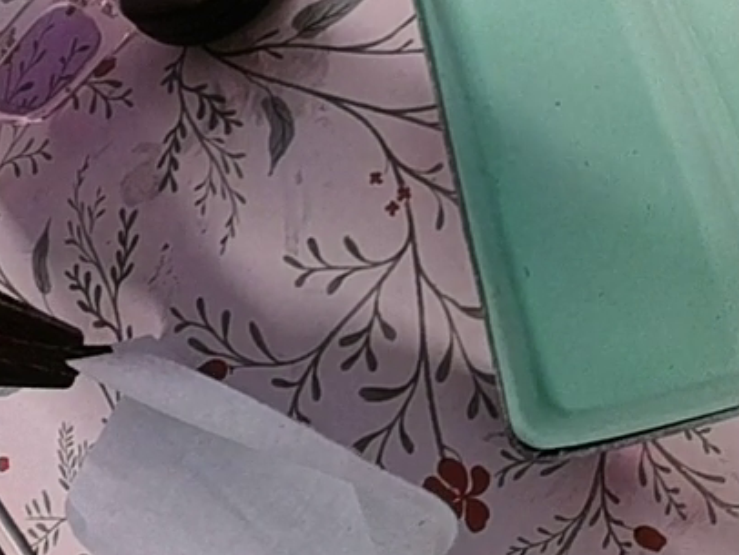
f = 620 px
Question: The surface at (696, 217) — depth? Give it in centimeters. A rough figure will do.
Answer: around 14 centimeters

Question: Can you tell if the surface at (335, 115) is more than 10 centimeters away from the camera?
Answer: yep

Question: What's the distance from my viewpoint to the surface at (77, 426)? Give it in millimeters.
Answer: around 189 millimeters

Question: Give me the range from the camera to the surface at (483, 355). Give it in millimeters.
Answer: around 151 millimeters

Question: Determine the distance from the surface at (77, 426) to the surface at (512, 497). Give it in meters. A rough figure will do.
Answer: around 0.14 meters

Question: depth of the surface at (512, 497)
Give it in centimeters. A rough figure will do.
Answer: around 14 centimeters

